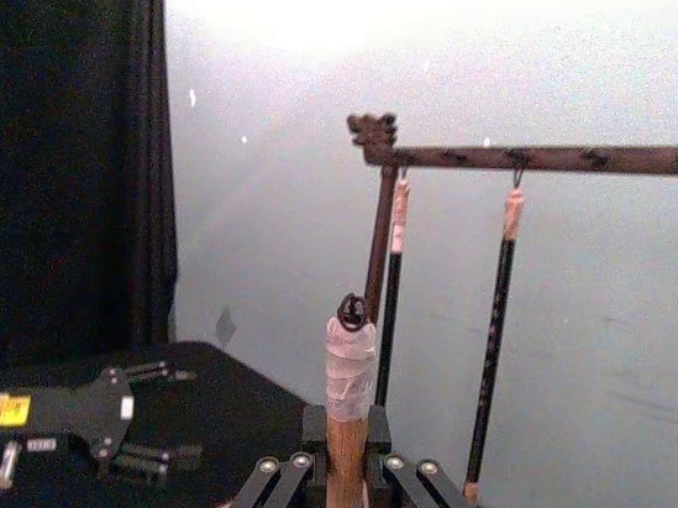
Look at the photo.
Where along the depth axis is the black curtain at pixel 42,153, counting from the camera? Close to 835 millimeters.
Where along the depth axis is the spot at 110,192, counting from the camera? Close to 917 millimeters.
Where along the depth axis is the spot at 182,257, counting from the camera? Close to 958 millimeters.
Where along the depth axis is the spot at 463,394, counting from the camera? Close to 503 millimeters.
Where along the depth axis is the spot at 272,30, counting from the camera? Close to 700 millimeters.
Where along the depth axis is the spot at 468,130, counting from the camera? Close to 486 millimeters.
